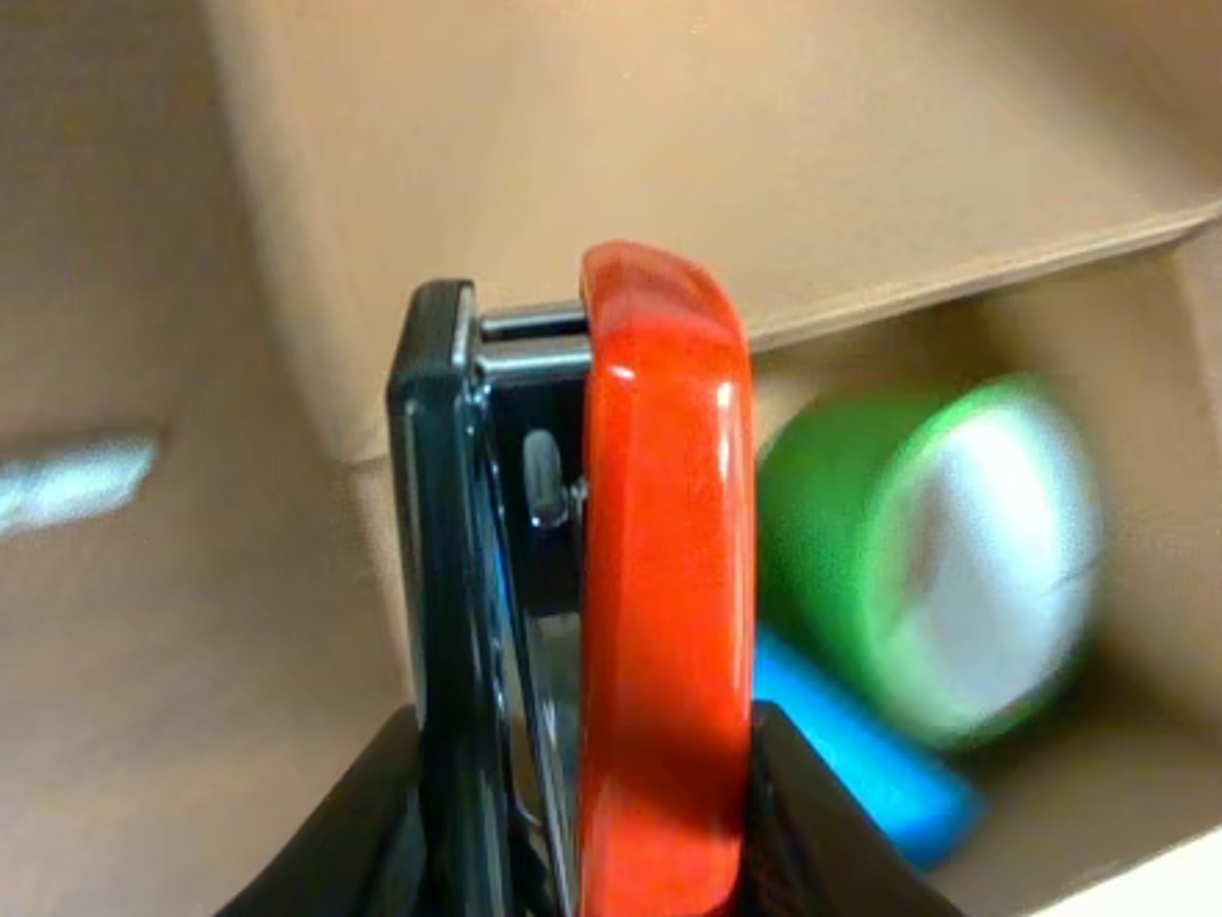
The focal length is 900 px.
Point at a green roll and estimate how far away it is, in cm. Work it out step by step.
Position in the image: (924, 491)
Opposite edges: (911, 395), (950, 750)
Size in pixels = √((950 - 911)² + (750 - 395)²) = 357 px
True size ≈ 9.0 cm
Distance = focal length · true size / size in pixels = 900 · 9.0 / 357 = 22.7 cm
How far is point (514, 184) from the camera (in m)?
0.18
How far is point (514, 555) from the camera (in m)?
0.08
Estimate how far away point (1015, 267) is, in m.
0.18
